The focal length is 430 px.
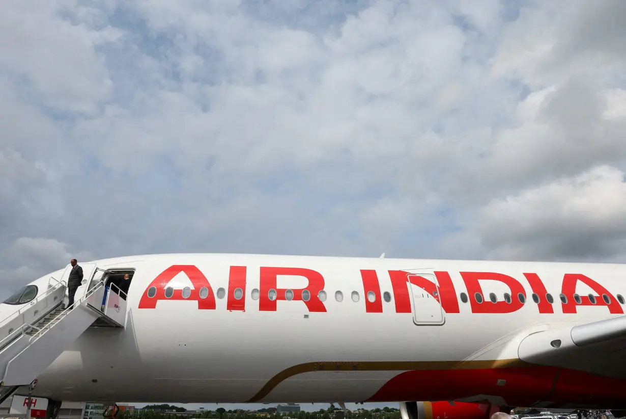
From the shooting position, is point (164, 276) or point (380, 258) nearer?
point (164, 276)

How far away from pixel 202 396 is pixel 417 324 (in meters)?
5.12

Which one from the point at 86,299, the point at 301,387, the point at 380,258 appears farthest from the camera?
the point at 380,258

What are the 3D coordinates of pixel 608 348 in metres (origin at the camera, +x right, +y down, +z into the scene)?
(6.51, 3.07, 9.55)

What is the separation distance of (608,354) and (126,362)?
10598 millimetres

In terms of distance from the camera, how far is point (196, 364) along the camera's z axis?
363 inches

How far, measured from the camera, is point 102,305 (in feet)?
28.8

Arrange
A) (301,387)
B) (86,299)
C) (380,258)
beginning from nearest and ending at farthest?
(86,299), (301,387), (380,258)

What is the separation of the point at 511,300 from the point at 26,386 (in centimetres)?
1107

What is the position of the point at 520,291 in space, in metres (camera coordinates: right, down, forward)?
(5.30, 2.08, 11.06)

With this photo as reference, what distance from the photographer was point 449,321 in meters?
10.2

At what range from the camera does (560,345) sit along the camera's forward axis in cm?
961

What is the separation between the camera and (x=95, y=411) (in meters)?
12.3

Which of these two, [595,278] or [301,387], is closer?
[301,387]

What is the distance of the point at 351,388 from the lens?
9898mm

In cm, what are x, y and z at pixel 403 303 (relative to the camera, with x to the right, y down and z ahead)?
(214, 221, 1023)

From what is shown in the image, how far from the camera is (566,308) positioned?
11078mm

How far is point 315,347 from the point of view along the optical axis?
31.2 ft

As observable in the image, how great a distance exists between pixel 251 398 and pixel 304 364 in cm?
157

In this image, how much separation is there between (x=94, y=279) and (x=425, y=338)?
7.62 meters

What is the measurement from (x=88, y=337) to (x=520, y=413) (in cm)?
5613

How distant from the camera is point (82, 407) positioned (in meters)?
9.88

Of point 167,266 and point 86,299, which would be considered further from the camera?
point 167,266
